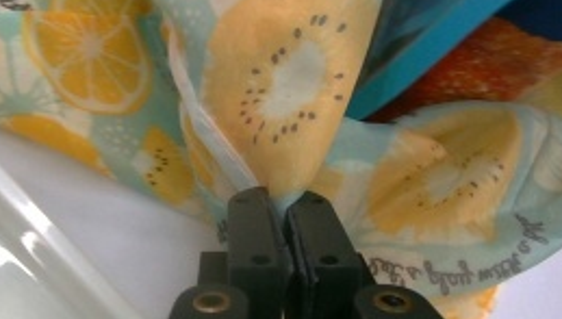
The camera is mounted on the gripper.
Quick one: depth of pixel (x=170, y=103), in centimeters? Tell me briefly.
Answer:
Pixel (x=170, y=103) sits about 17.0 centimetres away.
Pixel (x=55, y=168) is how far from the camera, in centimeters? Tell me briefly.
Answer:
The depth is 14.6 centimetres.
the depth at pixel (x=50, y=122), in centimeters? Tell me briefly.
Answer:
Roughly 13.4 centimetres.
Say the depth of pixel (x=317, y=304). I need it in centimeters. Tell me briefly.
Answer:
That's 7.6 centimetres.
Of the two, pixel (x=311, y=296) and pixel (x=59, y=205), which is closest to the camera? Tell me briefly.
Answer:
I'd say pixel (x=311, y=296).
